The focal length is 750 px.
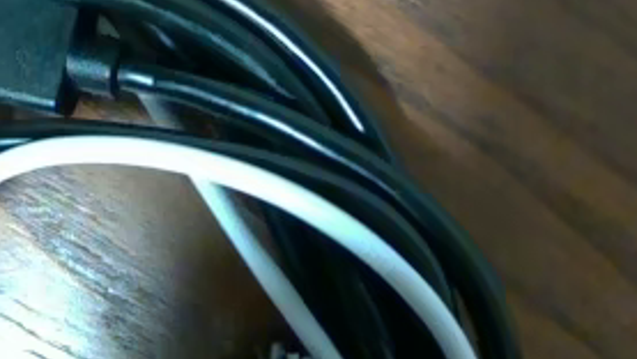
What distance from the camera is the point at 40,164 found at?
0.262 feet

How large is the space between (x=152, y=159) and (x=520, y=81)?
5.0 cm

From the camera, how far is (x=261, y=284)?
0.09 meters

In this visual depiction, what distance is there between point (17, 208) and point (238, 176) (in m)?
0.04

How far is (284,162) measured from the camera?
81 mm

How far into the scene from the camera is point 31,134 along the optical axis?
0.08 metres

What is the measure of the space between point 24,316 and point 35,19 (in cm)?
3.9

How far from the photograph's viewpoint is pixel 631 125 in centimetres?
10.1

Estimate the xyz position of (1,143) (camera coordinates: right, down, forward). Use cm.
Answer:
(-3.6, -0.4, 8.2)

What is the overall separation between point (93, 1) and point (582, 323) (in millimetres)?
74

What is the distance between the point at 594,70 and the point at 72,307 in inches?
2.96

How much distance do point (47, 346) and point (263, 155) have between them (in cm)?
4.2

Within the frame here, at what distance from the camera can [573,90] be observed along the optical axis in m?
0.10

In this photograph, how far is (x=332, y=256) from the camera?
0.289 feet

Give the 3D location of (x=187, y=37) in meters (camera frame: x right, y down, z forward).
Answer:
(-0.015, -0.017, 0.086)

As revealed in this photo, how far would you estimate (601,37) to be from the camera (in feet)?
0.33

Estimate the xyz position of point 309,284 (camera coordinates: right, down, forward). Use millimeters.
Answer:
(-1, 13, 91)

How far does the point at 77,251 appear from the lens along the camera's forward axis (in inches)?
3.78
